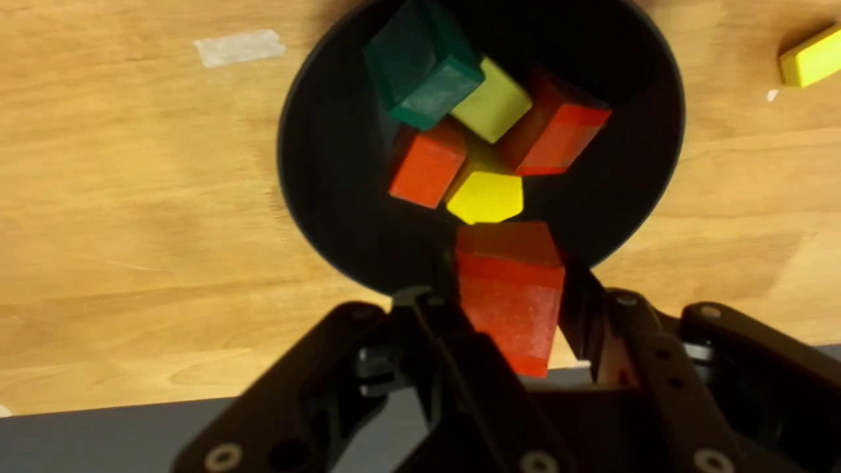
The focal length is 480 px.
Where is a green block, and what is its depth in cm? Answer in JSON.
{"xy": [422, 61], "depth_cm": 19.4}
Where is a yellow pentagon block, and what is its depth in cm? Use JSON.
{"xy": [483, 199], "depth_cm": 24.5}
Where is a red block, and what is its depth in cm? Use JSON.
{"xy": [544, 142], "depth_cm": 22.4}
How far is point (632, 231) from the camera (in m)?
0.232
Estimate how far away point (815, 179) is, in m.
0.303
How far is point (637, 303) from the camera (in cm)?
12.5
